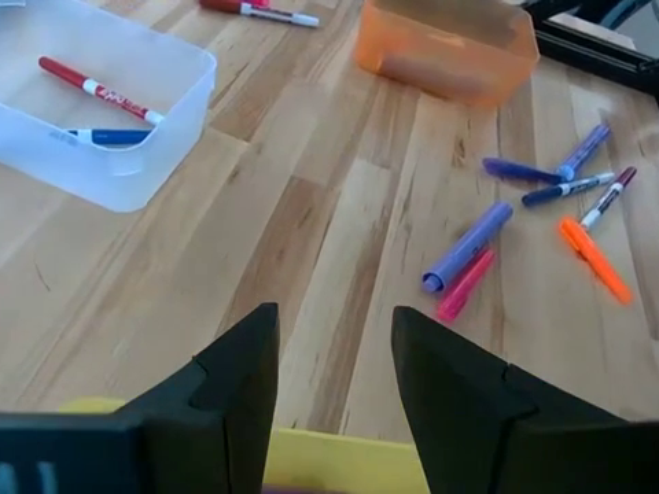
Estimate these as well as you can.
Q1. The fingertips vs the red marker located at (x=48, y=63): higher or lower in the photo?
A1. The fingertips are lower in the photo.

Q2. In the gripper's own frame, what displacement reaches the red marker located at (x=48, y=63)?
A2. In the end effector's own frame, reaching the red marker located at (x=48, y=63) takes a move of 22.4 centimetres left, 7.7 centimetres up and 30.1 centimetres forward.

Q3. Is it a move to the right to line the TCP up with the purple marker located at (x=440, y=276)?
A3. Yes

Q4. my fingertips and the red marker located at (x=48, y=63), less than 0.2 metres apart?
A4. No

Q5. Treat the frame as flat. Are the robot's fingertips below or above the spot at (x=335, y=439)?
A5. In the frame, the robot's fingertips are above the spot at (x=335, y=439).

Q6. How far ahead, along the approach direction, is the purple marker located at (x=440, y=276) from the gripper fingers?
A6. Roughly 19.5 centimetres ahead of the tips.

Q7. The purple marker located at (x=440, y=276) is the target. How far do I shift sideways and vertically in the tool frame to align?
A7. The gripper should go 8.6 centimetres right and 7.0 centimetres down.

